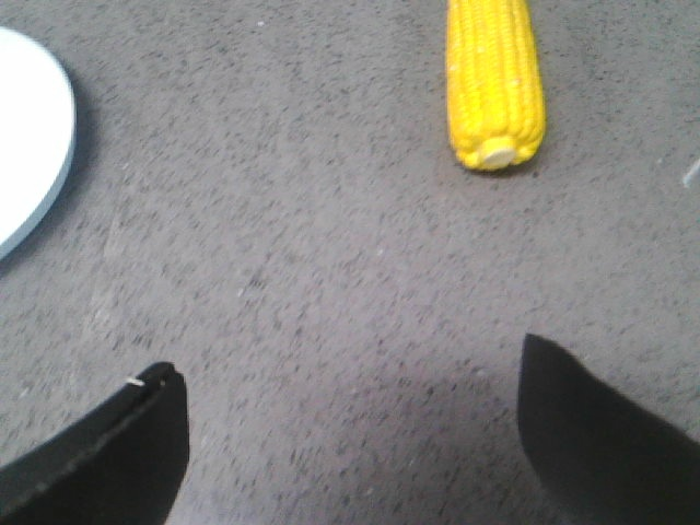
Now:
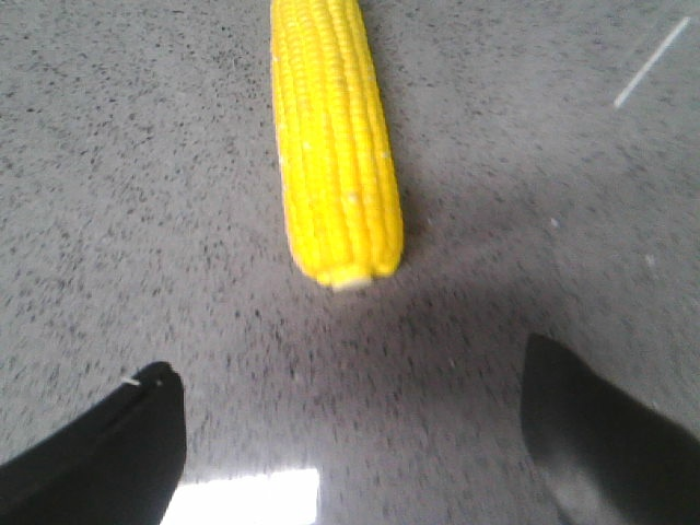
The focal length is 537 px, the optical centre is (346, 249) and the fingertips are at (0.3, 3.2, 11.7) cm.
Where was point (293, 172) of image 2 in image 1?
[464, 70]
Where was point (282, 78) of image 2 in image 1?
[461, 13]
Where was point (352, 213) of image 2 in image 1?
[513, 92]
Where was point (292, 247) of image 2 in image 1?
[454, 126]
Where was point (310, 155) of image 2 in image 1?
[481, 55]
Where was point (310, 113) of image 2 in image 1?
[483, 29]
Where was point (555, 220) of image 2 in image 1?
[660, 159]
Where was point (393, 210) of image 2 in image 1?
[541, 101]
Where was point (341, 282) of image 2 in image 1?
[492, 152]
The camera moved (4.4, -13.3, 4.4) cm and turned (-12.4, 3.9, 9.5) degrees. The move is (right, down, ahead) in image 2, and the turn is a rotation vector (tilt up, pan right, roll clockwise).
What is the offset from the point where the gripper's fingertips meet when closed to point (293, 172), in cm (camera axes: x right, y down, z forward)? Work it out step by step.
In image 1: (464, 70)
Lens distortion: small
Without the rotation = (464, 70) rotated by (12.4, -3.9, -9.5) degrees = (393, -85)
Parallax in y = -85 − 172 = -257 px
Pixels from centre = -85 − 249 = -334 px
Depth = (focal length × move down − pixels from centre × move ahead) ÷ parallax = (537 × (-13.3) − (-334) × 4.4) ÷ (-257) = (-7142.1 − (-1469.6)) ÷ (-257) = -5672.5 ÷ (-257) = 22.1 cm
Right of the camera = (x − centre x) × depth ÷ focal length = (293 − 346) × 22.1 ÷ 537 = -2.2 cm
Down from the camera = (y − centre y) × depth ÷ focal length = (172 − 249) × 22.1 ÷ 537 = -3.2 cm
Offset = (right, down, depth) − fingertips = (-2.2, -3.2, 22.1) − (0.3, 3.2, 11.7) = (-2.5, -6.4, 10.4) cm
Would the fingertips close on that exact spot? no
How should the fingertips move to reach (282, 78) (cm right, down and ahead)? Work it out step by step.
In image 1: (461, 13)
Lens distortion: small
Without the rotation = (461, 13) rotated by (12.4, -3.9, -9.5) degrees = (380, -155)
Parallax in y = -155 − 78 = -233 px
Pixels from centre = -155 − 249 = -404 px
Depth = (focal length × move down − pixels from centre × move ahead) ÷ parallax = (537 × (-13.3) − (-404) × 4.4) ÷ (-233) = (-7142.1 − (-1777.6)) ÷ (-233) = -5364.5 ÷ (-233) = 23.0 cm
Right of the camera = (x − centre x) × depth ÷ focal length = (282 − 346) × 23.0 ÷ 537 = -2.7 cm
Down from the camera = (y − centre y) × depth ÷ focal length = (78 − 249) × 23.0 ÷ 537 = -7.3 cm
Offset = (right, down, depth) − fingertips = (-2.7, -7.3, 23.0) − (0.3, 3.2, 11.7) = (-3.0, -10.5, 11.3) cm
Would the fingertips close on that exact spot? no
